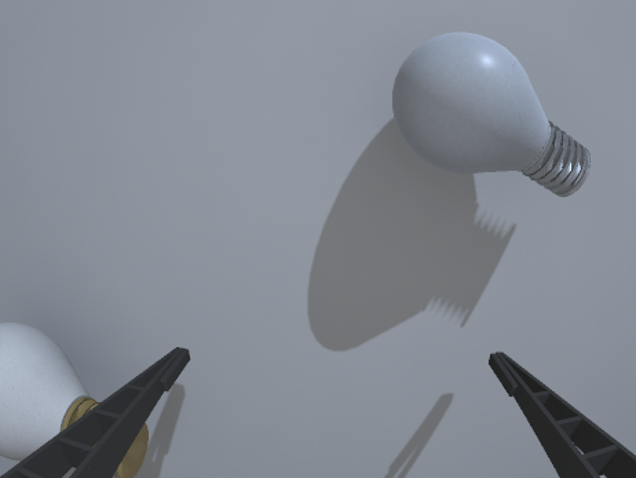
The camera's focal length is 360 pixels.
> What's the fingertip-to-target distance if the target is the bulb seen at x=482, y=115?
8.1 centimeters
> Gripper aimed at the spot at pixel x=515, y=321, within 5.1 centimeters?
no
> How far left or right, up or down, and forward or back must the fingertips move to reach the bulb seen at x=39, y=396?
10.3 centimeters to the left, then 1.0 centimeters down, then 2.6 centimeters back
